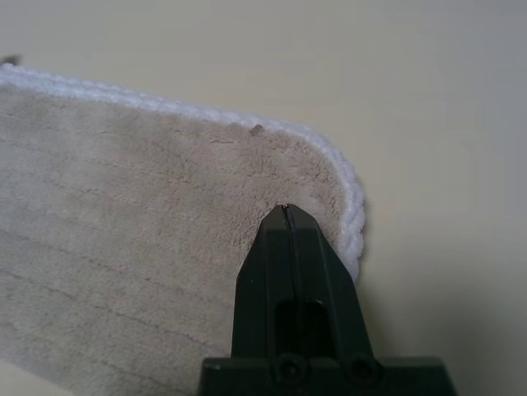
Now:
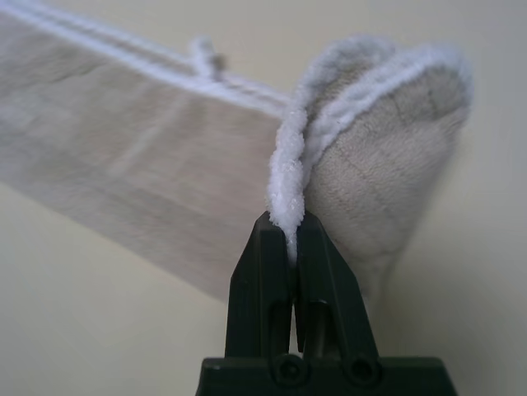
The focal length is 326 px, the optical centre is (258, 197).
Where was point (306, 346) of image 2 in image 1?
on the gripper
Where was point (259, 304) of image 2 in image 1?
on the gripper
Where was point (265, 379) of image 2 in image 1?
on the gripper
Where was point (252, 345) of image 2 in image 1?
on the gripper
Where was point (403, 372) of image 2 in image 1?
on the gripper
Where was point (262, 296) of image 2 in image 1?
on the gripper
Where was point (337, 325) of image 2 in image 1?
on the gripper
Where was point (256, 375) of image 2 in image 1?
on the gripper
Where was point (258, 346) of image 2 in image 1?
on the gripper
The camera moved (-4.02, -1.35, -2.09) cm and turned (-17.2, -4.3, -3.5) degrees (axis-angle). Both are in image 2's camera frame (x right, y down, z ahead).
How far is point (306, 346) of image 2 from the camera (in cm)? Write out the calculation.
Match in image 1: it moves with the camera, so can't triangulate
Depth ≈ 8.5 cm
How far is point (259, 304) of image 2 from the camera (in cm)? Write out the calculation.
Match in image 1: it moves with the camera, so can't triangulate
Depth ≈ 7.7 cm
